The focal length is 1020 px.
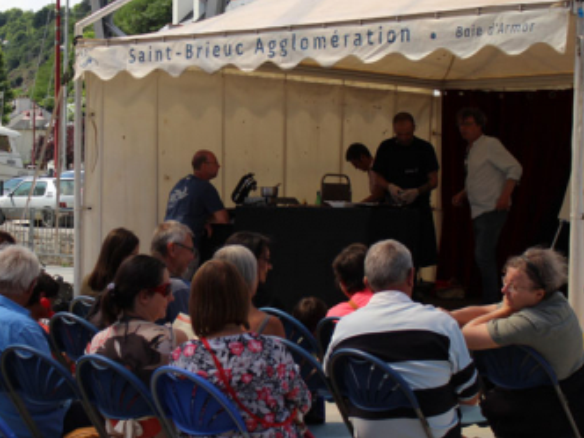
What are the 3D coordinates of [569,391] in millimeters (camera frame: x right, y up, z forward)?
(1137, -710, 4346)

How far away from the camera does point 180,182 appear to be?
879cm

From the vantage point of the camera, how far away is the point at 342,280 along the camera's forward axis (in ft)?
15.4

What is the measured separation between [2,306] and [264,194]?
5.65 metres

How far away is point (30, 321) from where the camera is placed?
157 inches

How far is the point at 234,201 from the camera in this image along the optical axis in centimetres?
975

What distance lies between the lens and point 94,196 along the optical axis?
9213 millimetres

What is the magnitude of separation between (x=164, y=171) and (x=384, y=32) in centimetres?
333

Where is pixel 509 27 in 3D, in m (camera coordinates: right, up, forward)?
(1.32, 1.17, 6.38)

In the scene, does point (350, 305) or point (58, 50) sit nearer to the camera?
point (350, 305)

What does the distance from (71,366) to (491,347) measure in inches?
79.8

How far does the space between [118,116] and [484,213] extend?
3366 mm

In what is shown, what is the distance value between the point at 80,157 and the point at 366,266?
5673mm

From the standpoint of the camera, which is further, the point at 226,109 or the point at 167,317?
the point at 226,109

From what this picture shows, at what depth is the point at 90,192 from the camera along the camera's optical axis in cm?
922

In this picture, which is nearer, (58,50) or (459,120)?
(459,120)

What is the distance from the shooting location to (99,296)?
4.56 meters

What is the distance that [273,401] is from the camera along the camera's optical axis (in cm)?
334

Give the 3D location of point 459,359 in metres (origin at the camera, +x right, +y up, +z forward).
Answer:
(0.61, -0.52, 3.82)

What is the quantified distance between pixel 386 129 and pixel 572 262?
5.32 metres

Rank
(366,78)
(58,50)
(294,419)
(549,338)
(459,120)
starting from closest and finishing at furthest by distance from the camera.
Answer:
(294,419) < (549,338) < (459,120) < (366,78) < (58,50)

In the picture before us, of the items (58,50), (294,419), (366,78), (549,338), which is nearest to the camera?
(294,419)

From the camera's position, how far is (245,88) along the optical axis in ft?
33.2
